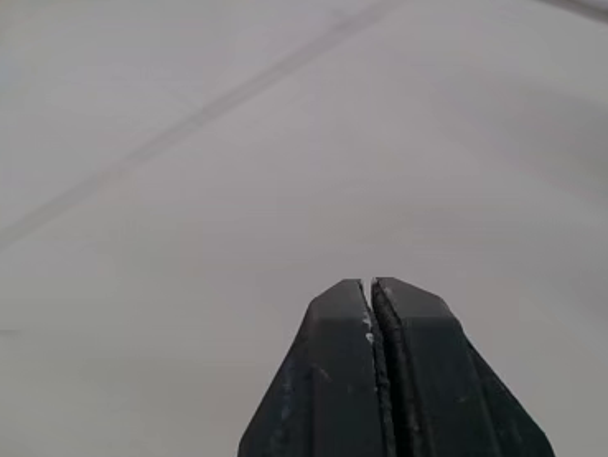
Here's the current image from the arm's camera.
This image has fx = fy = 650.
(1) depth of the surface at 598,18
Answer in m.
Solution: Seen from the camera, the surface at 598,18 lies at a depth of 0.382 m.
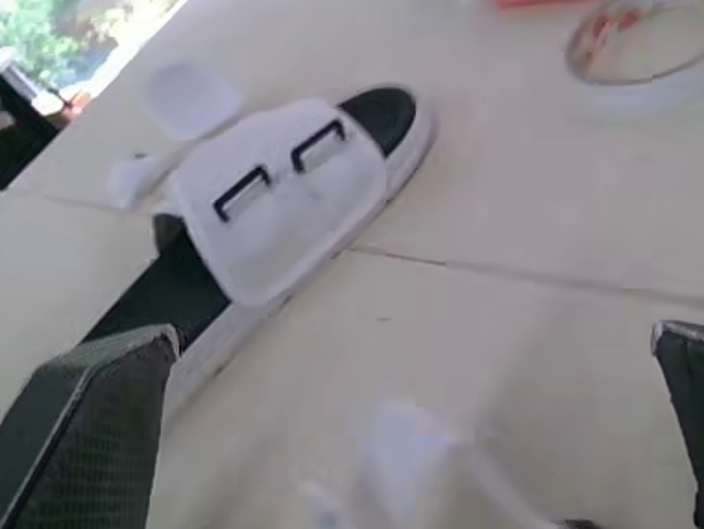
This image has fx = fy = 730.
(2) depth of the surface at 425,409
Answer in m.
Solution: Seen from the camera, the surface at 425,409 lies at a depth of 0.281 m.
